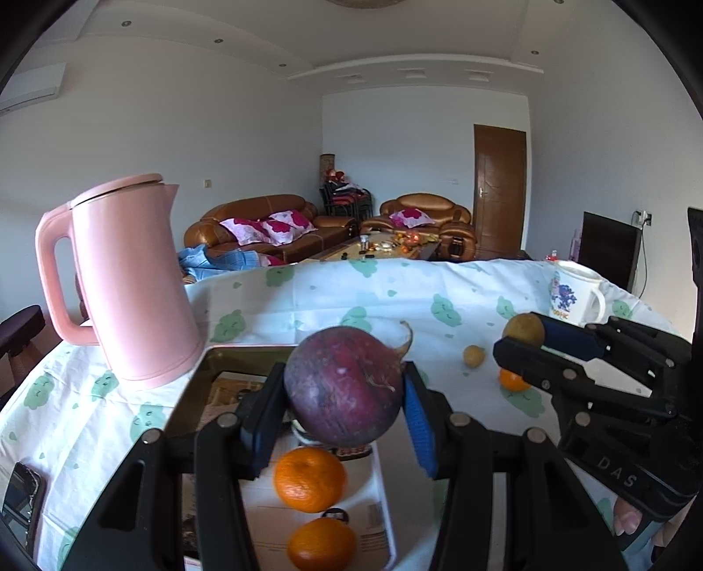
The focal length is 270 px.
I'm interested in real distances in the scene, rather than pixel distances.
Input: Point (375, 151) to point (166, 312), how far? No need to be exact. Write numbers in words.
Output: four thousand four hundred eighty-eight millimetres
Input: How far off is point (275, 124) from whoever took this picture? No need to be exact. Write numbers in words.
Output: three thousand eighty-three millimetres
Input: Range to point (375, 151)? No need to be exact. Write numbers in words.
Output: three thousand nine hundred twenty-six millimetres
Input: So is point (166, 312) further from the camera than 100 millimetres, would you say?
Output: yes
